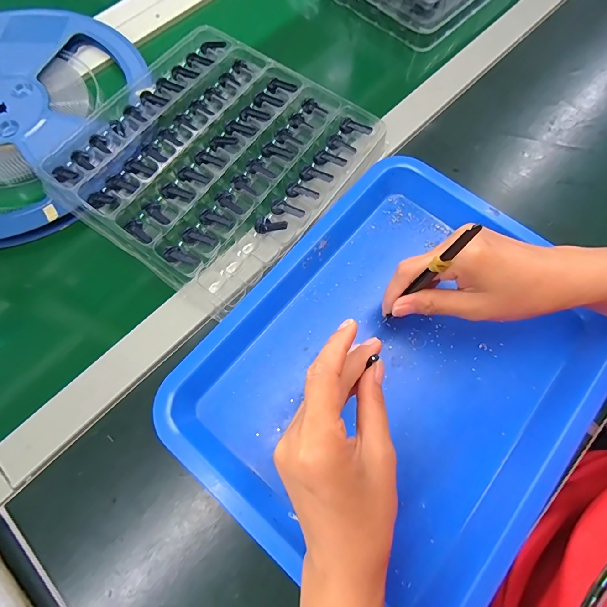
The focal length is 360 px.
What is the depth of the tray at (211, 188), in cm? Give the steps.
Edges: (299, 73), (123, 251)
Real size: about 25.4 cm
Size in the image = sqrt((299 - 123)^2 + (251 - 73)^2) = 250 px
Distance from the camera = focal length * real size / size in the image = 360 * 25.4 / 250 = 36.6 cm
